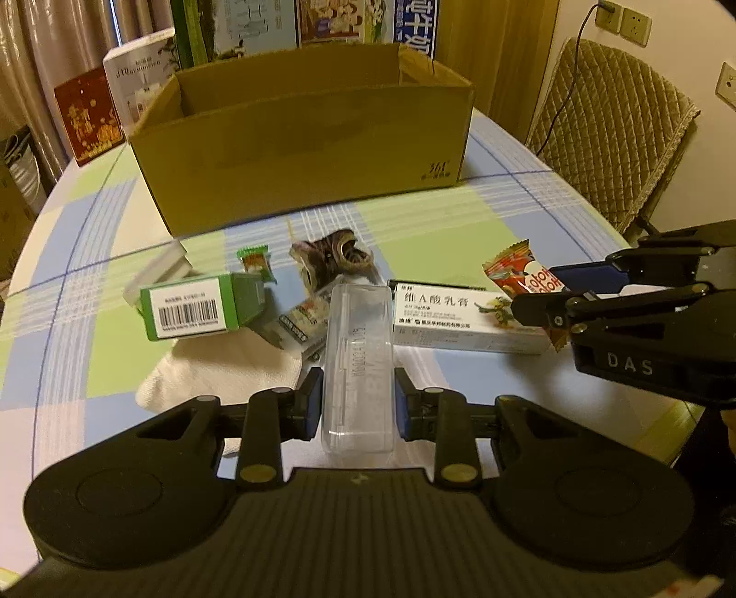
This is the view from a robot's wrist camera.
Query: What's the distance between the spot at (529, 49) and the spot at (212, 338)?
A) 329.1 centimetres B) 60.5 centimetres C) 187.1 centimetres D) 106.4 centimetres
Result: D
Query: Is the spot at (211, 389) in front of the spot at (529, 49), as seen from the camera?
A) No B) Yes
Result: B
Query: Depth to the spot at (247, 565), please.
A) 7.4 centimetres B) 3.6 centimetres
Result: B
Query: Tell me the distance between the spot at (342, 194) and the spot at (247, 565).
A) 54.6 centimetres B) 23.0 centimetres C) 14.9 centimetres D) 35.4 centimetres
Result: D
Query: Report the point-to-point distance between the spot at (175, 349) and the spot at (517, 283).
A) 20.8 centimetres B) 9.5 centimetres C) 2.0 centimetres D) 4.3 centimetres
Result: A
Query: Less than 8.5 centimetres from the camera: is that where the spot at (175, 349) is?
A) No B) Yes
Result: A
